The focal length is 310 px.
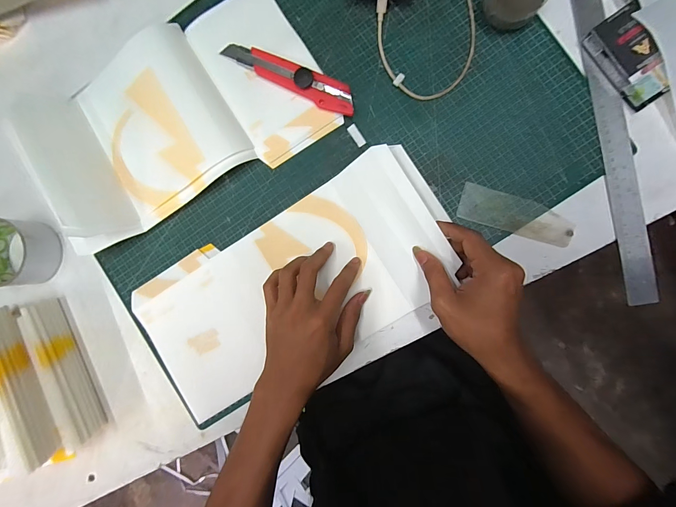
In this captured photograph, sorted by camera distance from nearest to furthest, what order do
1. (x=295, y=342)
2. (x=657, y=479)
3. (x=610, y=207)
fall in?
(x=295, y=342)
(x=610, y=207)
(x=657, y=479)

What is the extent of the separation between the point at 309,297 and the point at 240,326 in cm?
11.4

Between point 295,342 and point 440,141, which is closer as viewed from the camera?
point 295,342

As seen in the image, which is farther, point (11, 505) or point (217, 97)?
point (11, 505)

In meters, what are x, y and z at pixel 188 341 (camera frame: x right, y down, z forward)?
(-0.179, 0.106, 0.379)

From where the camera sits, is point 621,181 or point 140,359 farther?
point 140,359

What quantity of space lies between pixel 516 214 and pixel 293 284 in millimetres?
258

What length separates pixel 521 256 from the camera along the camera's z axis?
35.3 centimetres

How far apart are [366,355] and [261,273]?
15.6 cm

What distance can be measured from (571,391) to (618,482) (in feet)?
2.897

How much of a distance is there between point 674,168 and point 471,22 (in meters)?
0.272

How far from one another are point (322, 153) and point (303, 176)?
0.036 meters

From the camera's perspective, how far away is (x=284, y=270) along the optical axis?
12.86 inches

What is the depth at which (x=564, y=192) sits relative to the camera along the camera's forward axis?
1.142 ft

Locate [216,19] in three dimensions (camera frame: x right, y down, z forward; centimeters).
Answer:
(-14.8, -28.3, 38.1)

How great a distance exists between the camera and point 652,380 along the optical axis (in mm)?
948

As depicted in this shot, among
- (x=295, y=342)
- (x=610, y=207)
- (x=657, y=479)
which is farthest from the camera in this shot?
(x=657, y=479)

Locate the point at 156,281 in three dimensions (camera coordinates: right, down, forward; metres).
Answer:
(-0.221, 0.034, 0.384)

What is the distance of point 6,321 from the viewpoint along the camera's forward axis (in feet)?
1.165

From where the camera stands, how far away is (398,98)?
36.6cm

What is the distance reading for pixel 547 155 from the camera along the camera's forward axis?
350 mm

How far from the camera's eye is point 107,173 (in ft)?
1.262

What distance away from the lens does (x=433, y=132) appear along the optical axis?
0.362 meters
